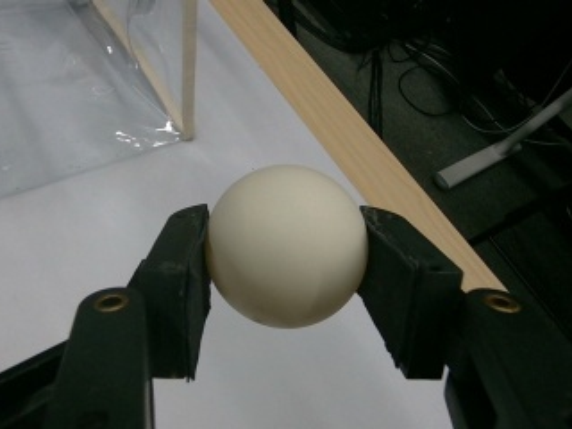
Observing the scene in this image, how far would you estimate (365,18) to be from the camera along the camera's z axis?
1.535 meters

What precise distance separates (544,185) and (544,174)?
0.059 meters

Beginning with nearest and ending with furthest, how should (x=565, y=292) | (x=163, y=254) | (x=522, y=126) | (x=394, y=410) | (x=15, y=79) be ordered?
(x=163, y=254) < (x=394, y=410) < (x=15, y=79) < (x=565, y=292) < (x=522, y=126)

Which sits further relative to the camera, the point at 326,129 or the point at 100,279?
the point at 326,129

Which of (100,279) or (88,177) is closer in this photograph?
(100,279)

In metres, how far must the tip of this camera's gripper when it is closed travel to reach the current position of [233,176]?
0.245

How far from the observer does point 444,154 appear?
1480 mm

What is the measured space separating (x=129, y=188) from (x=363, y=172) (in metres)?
0.245

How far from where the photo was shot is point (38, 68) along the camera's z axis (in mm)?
336

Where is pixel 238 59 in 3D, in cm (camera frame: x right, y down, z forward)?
(-5.3, -17.3, 42.9)

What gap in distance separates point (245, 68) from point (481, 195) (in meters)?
1.253

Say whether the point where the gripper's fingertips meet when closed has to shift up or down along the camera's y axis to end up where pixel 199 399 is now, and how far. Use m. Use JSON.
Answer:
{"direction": "down", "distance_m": 0.115}

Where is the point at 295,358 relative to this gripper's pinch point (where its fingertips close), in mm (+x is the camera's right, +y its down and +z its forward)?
(8, 98, 176)

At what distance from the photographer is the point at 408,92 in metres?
1.598

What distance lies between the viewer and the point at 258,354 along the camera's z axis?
280 millimetres

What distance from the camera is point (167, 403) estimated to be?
0.802 feet

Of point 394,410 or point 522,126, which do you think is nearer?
point 394,410

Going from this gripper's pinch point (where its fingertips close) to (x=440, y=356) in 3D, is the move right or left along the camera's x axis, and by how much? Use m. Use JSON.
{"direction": "right", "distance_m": 0.032}

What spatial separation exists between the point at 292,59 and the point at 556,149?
160.3cm

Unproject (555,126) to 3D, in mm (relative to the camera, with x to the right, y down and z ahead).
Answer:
(978, -324, 1505)

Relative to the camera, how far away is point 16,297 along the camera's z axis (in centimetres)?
24.2

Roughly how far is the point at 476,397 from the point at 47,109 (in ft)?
1.207

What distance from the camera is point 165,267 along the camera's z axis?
70 millimetres

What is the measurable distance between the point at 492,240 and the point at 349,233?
1379mm

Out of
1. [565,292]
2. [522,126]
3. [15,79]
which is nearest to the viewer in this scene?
[15,79]

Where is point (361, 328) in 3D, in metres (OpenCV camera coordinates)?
(0.060, 0.092, 0.320)

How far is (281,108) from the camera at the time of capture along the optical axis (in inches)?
16.17
